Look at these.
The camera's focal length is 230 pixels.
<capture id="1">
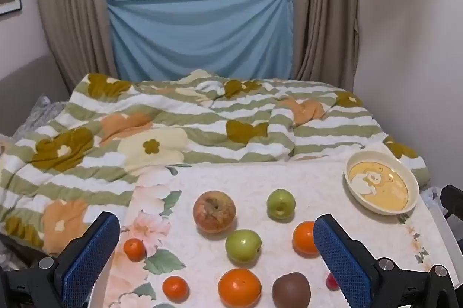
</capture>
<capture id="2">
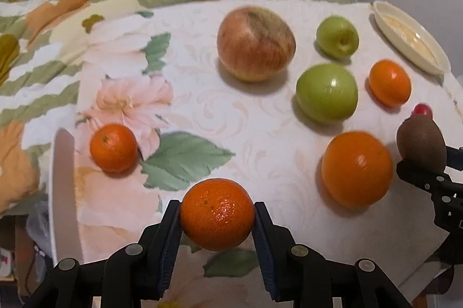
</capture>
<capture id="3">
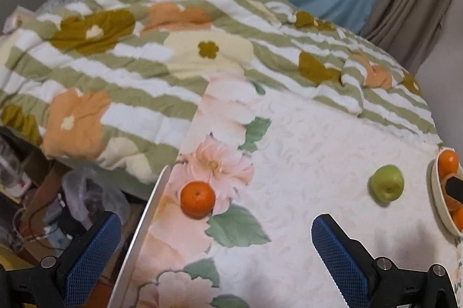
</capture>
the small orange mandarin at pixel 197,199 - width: 3.6 cm
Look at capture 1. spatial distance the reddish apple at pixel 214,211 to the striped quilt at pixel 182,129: 59.6 cm
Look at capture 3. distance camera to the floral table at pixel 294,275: 21.1 cm
